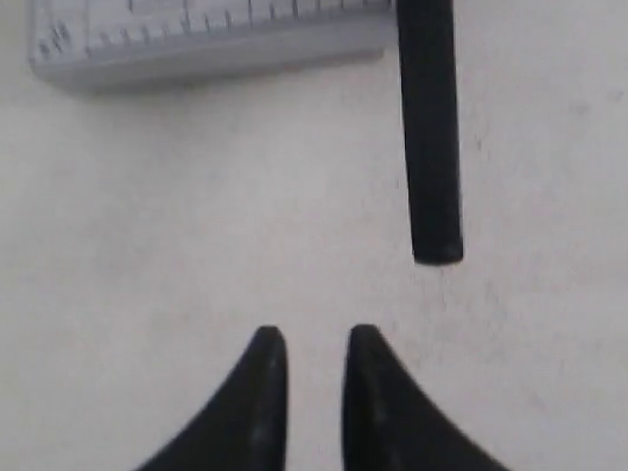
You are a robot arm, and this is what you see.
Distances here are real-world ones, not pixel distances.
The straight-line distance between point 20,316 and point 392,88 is 0.222 m.
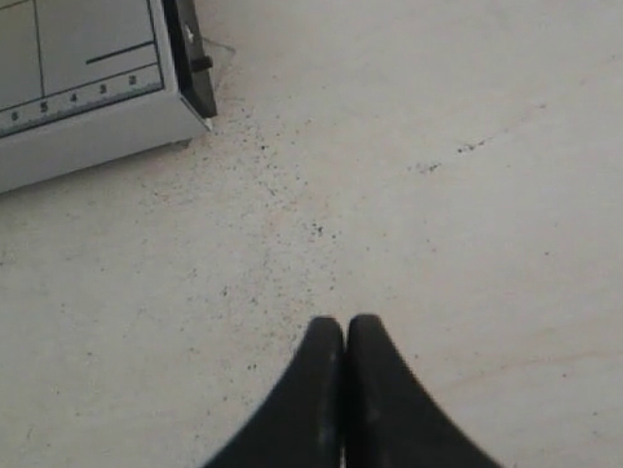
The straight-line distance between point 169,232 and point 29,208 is 0.057 m.
